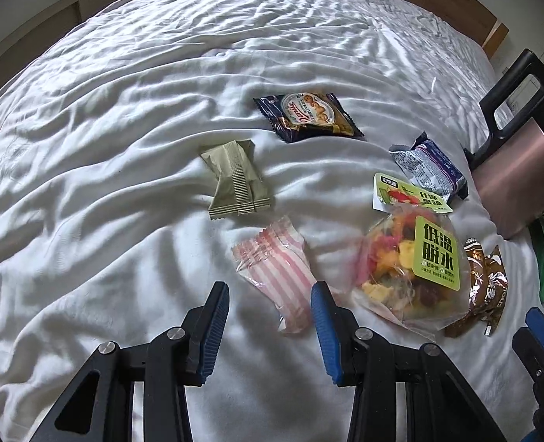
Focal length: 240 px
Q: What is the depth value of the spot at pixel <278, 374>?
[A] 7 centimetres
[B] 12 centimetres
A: [B]
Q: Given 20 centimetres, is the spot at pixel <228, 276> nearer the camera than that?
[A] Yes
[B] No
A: [A]
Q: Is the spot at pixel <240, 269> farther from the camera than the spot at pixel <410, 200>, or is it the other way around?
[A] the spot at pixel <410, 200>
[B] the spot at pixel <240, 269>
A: [A]
